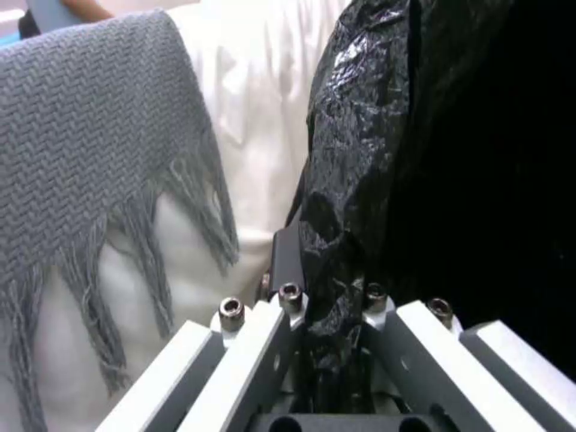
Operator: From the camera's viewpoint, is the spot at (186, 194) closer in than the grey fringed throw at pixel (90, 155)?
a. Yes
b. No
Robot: b.
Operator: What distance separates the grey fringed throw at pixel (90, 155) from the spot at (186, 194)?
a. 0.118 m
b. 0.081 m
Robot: b.
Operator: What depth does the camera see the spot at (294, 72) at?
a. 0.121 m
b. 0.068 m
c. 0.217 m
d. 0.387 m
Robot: d.
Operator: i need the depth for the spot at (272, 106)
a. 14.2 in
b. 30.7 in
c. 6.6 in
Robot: a.
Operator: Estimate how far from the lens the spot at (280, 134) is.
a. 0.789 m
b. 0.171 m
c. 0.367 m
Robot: c.
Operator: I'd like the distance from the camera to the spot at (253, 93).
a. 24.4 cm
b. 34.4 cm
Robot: b.
